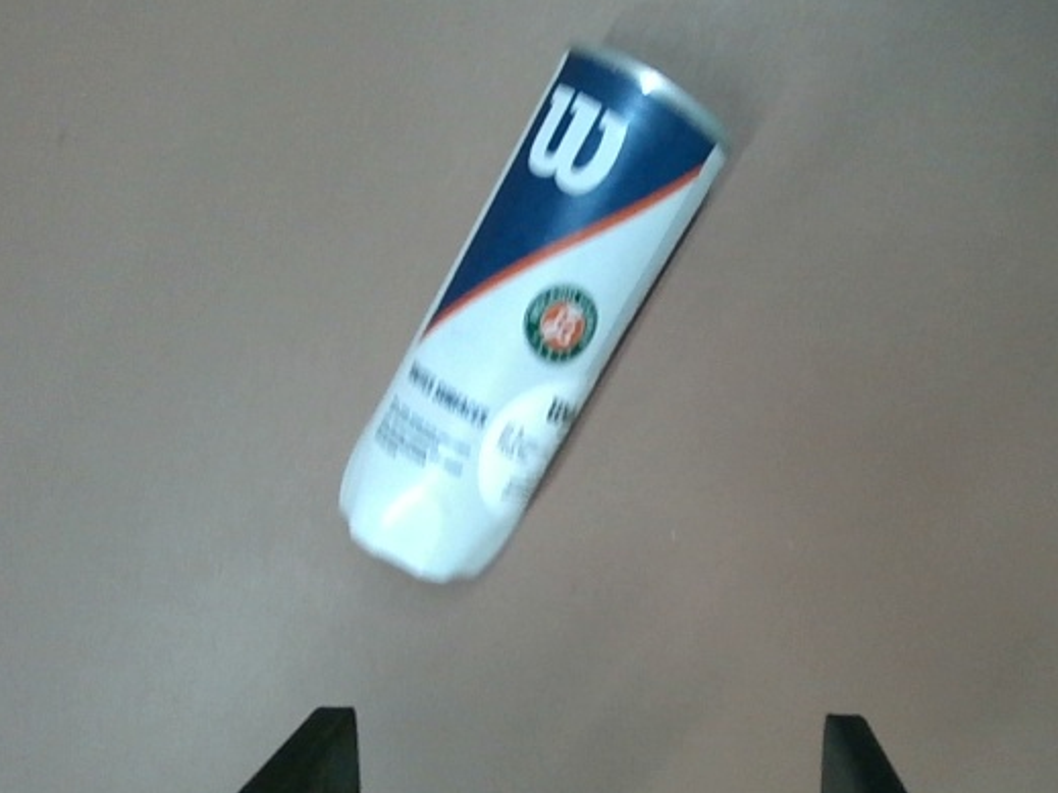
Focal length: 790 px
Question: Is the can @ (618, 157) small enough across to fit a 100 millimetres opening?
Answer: yep

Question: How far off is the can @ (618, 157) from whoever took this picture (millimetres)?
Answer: roughly 284 millimetres

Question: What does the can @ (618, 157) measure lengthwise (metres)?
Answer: roughly 0.211 metres

